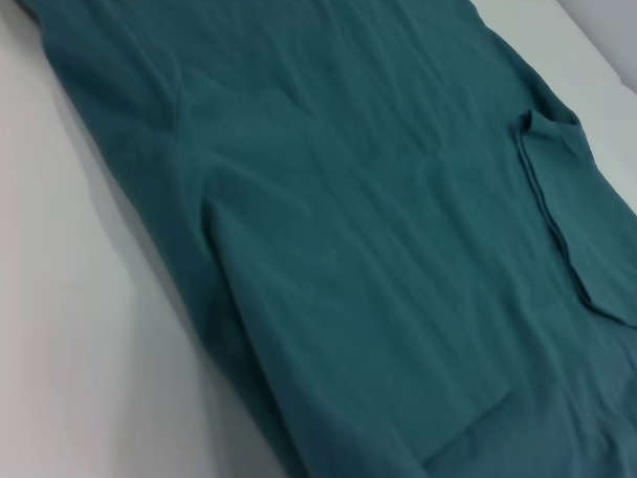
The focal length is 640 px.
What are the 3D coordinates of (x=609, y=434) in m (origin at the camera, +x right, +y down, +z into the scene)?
(0.143, 0.096, 0.319)

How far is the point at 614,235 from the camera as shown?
1.583 feet

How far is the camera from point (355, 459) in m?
0.207

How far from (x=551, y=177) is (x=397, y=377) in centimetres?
28.9

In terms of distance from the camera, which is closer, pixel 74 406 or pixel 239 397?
pixel 74 406

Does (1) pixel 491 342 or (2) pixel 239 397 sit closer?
(2) pixel 239 397

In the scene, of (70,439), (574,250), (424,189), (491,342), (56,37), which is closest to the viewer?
(70,439)

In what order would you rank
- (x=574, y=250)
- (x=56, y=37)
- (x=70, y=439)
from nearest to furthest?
(x=70, y=439) < (x=56, y=37) < (x=574, y=250)

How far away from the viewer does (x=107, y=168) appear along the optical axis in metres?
0.248

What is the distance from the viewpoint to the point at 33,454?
0.171 m

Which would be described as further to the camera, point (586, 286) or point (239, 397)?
point (586, 286)

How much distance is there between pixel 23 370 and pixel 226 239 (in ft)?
0.275

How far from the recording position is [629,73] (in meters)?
0.881

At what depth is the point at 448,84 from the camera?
488mm

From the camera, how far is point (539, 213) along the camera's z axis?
44.0 cm

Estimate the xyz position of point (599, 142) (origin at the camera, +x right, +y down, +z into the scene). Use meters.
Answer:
(0.277, -0.096, 0.638)

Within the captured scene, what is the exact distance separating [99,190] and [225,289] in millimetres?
61

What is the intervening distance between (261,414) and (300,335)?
3.1cm

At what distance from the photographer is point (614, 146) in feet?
2.156

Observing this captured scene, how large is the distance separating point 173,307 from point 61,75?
0.113m

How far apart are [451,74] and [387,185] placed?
0.192m

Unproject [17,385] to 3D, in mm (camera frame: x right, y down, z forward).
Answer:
(-84, 41, 180)

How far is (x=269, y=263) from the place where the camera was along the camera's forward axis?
0.254 metres
